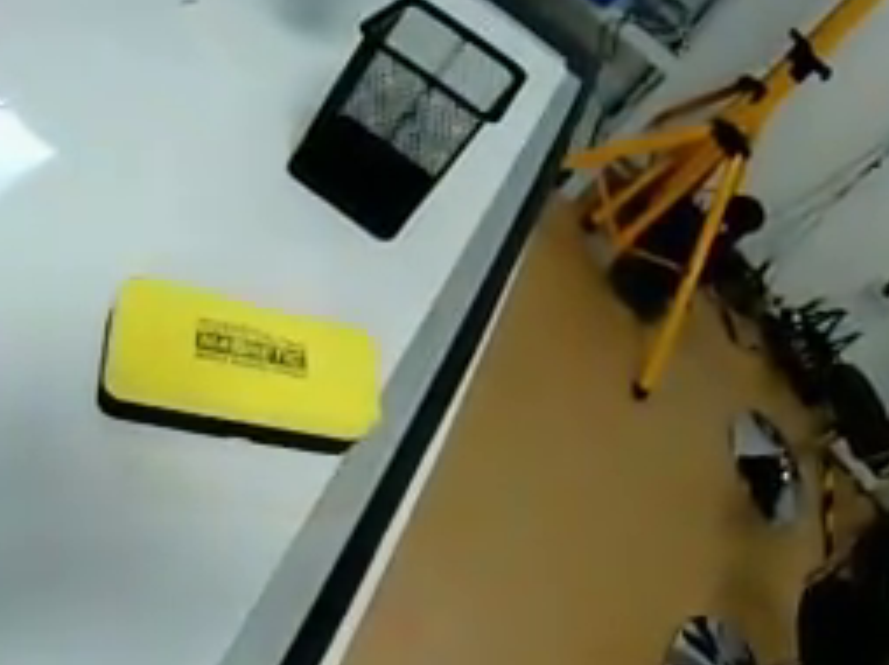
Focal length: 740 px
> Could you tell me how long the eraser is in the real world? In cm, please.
10.9
